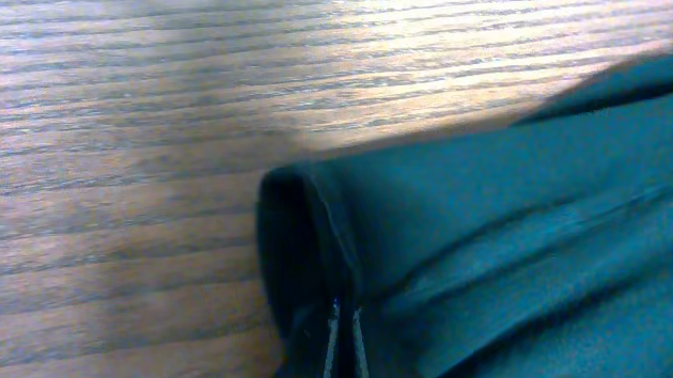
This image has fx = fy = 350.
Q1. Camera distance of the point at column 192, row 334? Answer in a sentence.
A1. The distance from the camera to the point at column 192, row 334 is 0.097 m.

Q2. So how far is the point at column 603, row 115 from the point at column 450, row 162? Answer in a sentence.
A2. The direct distance between the point at column 603, row 115 and the point at column 450, row 162 works out to 0.077 m.

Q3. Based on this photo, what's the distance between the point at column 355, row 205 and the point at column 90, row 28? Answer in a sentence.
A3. The vector from the point at column 355, row 205 to the point at column 90, row 28 has a length of 0.103 m.

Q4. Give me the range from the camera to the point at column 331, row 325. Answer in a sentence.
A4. Looking through the camera, the point at column 331, row 325 is about 0.075 m away.

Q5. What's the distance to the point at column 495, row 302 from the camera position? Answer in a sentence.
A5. Relative to the camera, the point at column 495, row 302 sits at a depth of 0.125 m.

